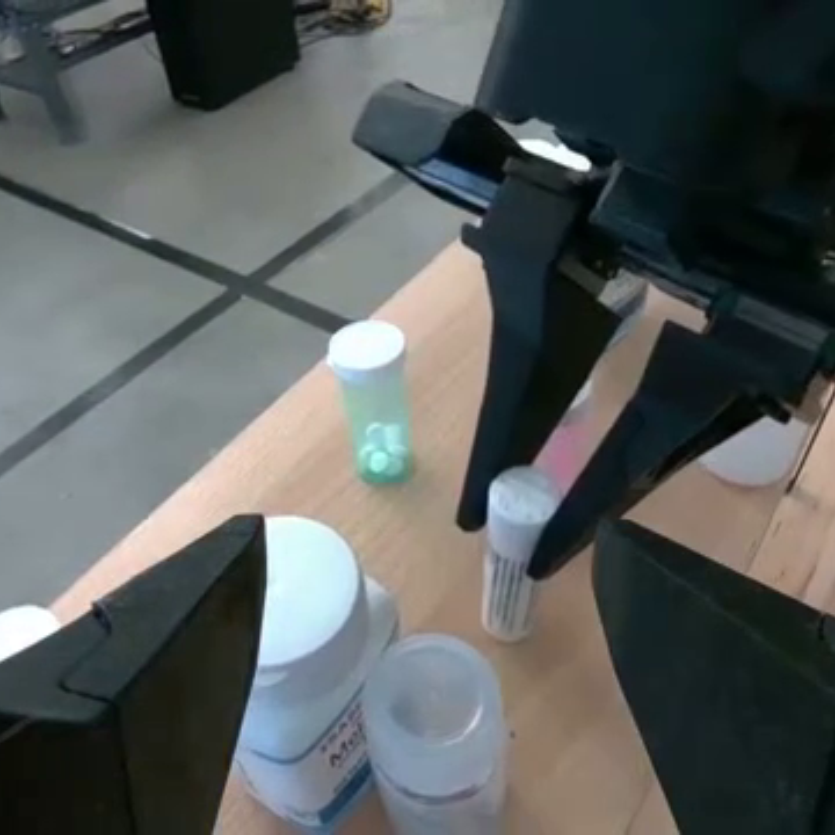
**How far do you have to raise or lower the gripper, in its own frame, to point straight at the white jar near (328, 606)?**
0.037 metres down

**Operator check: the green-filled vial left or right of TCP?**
left

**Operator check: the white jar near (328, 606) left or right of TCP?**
left

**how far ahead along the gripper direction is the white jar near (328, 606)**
0.042 metres

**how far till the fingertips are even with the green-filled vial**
0.157 metres

